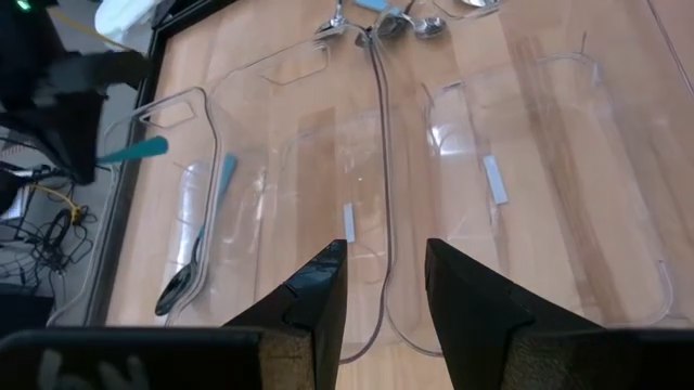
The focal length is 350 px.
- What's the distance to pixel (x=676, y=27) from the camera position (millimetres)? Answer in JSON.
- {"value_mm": 274}
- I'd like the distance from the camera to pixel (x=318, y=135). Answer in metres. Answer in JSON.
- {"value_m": 0.403}
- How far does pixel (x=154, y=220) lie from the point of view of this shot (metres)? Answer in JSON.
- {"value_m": 0.489}
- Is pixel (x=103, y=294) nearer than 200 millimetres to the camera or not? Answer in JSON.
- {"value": false}
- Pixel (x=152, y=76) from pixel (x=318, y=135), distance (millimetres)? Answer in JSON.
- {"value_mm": 395}
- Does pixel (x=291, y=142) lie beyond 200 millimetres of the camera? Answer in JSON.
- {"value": true}
